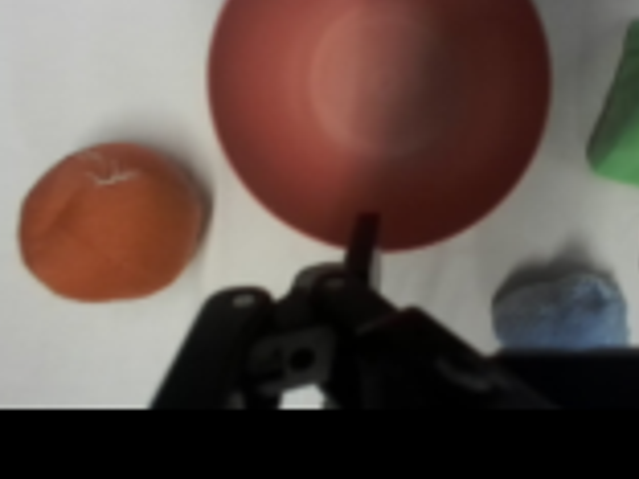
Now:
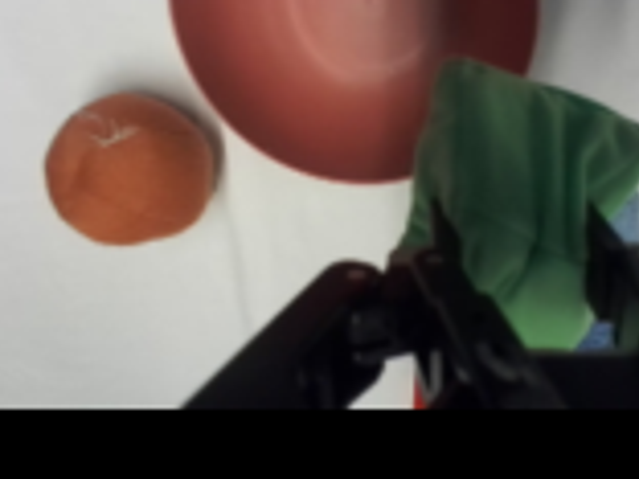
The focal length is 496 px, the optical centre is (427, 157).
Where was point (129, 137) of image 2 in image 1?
[127, 179]
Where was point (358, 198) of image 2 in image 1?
hidden
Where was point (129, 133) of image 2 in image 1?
[128, 175]
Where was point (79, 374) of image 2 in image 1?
out of view
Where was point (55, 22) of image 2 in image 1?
[72, 69]
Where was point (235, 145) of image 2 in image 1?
[226, 209]
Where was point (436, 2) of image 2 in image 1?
[447, 90]
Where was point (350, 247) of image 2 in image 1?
hidden
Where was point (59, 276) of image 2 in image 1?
out of view
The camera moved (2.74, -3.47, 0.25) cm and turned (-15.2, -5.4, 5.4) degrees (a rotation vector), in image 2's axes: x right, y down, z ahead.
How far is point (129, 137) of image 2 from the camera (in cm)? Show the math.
Same point in image 1: (127, 179)
Lens distortion: small
Corrected for the turn = (127, 179) rotated by (15.2, 5.4, -5.4) degrees = (181, 73)
Disparity in y = 73 - 137 = -64 px
Pixels from centre = 73 - 157 = -84 px
Depth = (focal length * move down - pixels from centre * move ahead) / disparity = (496 * (-3.47) - (-84) * 0.25) / (-64) = (-1721.12 - (-21)) / (-64) = -1700.12 / (-64) = 26.6 cm
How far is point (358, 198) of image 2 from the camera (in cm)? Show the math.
Same point in image 1: hidden, so can't triangulate
Depth ~ 34.2 cm
